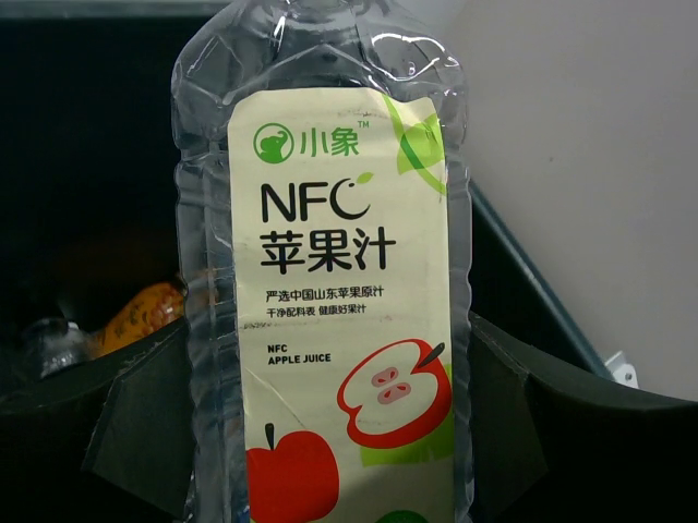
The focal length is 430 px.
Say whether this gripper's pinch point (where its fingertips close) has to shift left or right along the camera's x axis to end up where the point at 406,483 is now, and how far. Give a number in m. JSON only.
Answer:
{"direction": "right", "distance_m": 0.020}

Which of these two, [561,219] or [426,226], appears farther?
[561,219]

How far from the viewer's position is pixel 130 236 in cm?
34.2

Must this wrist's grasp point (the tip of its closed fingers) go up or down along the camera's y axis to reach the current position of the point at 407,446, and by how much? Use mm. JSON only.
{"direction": "down", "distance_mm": 29}

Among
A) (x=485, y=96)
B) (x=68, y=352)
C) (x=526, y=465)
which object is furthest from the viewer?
(x=485, y=96)

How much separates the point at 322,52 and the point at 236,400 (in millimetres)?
93

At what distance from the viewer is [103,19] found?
0.645 ft

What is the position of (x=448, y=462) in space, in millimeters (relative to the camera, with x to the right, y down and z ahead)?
(25, 52, 110)

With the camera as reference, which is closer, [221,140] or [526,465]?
[526,465]

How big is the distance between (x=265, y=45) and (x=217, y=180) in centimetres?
3.9

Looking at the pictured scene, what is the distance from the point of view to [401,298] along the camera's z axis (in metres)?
0.109

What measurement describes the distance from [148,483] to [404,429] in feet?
0.200

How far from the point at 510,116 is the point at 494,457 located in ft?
2.205

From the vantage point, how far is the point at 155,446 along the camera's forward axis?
0.098 m

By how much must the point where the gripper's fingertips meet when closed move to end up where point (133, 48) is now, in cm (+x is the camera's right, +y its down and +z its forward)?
(-10.5, -12.7, 6.6)

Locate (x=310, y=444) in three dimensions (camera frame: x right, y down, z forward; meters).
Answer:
(-0.011, 0.046, 0.107)

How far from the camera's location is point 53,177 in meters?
0.253

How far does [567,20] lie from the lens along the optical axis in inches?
22.35

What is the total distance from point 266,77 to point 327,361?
0.075m

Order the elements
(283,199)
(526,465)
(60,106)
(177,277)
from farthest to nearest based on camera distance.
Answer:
(177,277), (60,106), (283,199), (526,465)

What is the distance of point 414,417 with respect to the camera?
0.109 meters

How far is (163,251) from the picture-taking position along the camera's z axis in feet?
1.260

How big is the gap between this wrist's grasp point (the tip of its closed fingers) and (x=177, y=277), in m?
0.326

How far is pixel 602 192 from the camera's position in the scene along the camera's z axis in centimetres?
61.2

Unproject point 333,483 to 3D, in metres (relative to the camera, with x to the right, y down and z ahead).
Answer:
(-0.005, 0.056, 0.107)

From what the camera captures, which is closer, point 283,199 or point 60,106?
point 283,199

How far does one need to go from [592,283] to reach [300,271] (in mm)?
686
